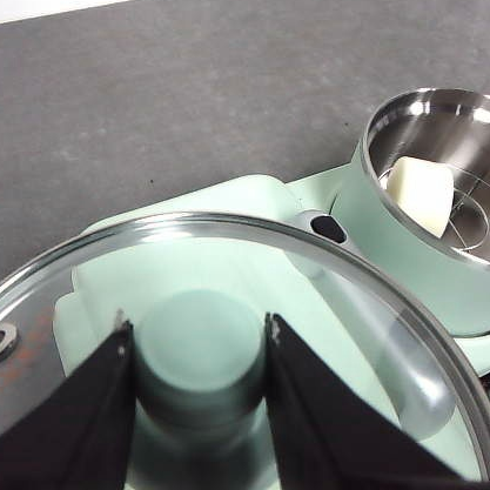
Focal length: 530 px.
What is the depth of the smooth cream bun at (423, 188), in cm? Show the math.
Actual size ~ 4.5 cm
Edge pixels: (393, 166), (451, 209)
Size in the image = sqrt((451 - 393)**2 + (209 - 166)**2) = 72 px
Distance from the camera = focal length * actual size / size in the image = 530 * 4.5 / 72 = 33.1 cm
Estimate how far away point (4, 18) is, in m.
0.624
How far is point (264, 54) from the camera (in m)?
0.633
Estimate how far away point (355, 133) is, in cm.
56.4
